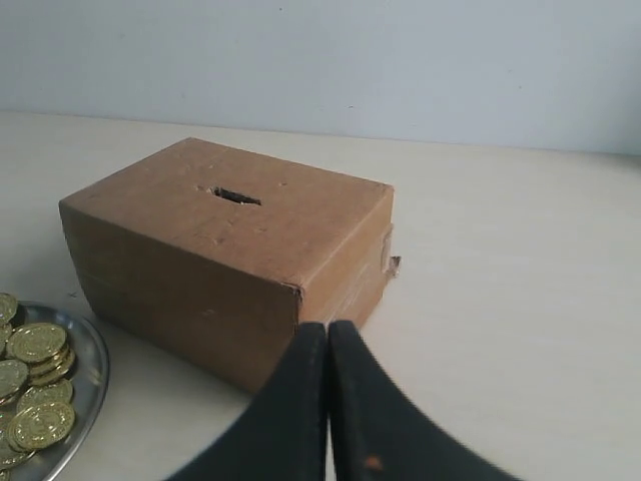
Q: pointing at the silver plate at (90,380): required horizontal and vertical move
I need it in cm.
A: left by 15.2 centimeters, down by 14.2 centimeters
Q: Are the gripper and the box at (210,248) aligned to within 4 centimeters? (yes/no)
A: no
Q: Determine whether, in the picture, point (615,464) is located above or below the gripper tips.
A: below
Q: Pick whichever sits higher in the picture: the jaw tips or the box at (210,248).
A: the box at (210,248)
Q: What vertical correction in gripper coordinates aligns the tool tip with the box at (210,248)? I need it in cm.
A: down by 4.2 centimeters
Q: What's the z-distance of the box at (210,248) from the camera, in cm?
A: 28.7 centimeters
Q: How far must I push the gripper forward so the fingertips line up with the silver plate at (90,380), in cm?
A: 17.6 centimeters
